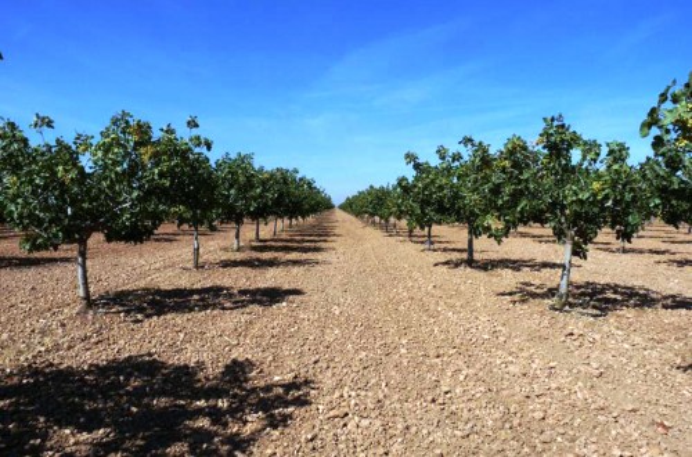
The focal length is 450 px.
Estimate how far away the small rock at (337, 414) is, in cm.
722.1
